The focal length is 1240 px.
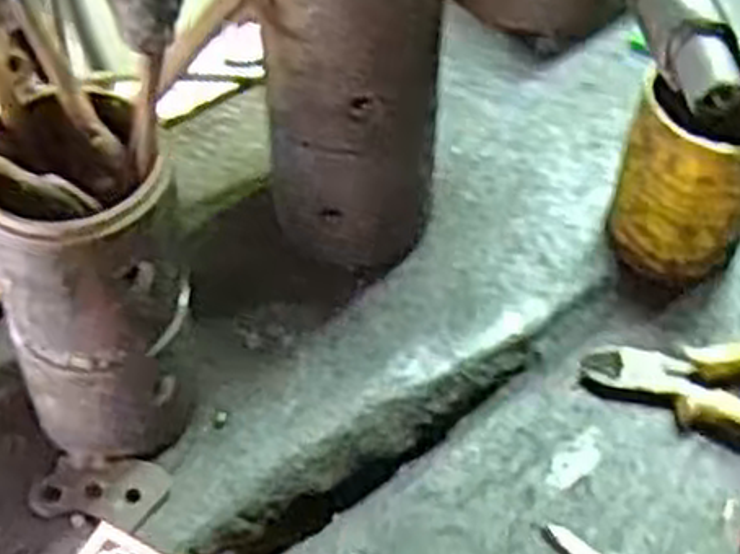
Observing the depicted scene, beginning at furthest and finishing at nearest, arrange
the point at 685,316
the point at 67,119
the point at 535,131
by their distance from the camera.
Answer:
the point at 535,131, the point at 685,316, the point at 67,119

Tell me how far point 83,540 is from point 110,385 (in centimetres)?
7.8

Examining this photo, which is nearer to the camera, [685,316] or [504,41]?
[685,316]

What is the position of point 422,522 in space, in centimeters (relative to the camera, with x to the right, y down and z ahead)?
(2.6, 11.9, 60.5)

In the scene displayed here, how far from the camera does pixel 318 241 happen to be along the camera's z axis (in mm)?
659

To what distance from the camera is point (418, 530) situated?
1.975ft

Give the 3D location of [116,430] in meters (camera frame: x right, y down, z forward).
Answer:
(-0.117, 0.071, 0.576)

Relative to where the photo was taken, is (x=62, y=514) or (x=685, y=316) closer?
(x=62, y=514)

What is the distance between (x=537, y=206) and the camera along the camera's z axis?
708 millimetres

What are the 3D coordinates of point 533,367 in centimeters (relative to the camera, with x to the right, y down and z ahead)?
(8.7, 4.8, 65.9)

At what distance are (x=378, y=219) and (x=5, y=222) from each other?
0.225 m

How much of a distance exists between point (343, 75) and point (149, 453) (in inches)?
8.09

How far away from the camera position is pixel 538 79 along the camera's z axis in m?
0.766

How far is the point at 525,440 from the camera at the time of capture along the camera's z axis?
2.049ft

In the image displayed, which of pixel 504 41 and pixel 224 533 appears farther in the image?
pixel 504 41

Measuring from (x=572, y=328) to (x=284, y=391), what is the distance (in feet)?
0.529

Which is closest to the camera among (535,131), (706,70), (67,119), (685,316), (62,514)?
(706,70)

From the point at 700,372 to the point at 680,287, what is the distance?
0.055 m

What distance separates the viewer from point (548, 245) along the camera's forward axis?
2.254 ft

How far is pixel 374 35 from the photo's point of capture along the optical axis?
1.820 ft

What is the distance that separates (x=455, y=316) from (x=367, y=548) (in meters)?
0.134

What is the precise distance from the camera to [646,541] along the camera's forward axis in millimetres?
598

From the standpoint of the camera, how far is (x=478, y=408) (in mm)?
641
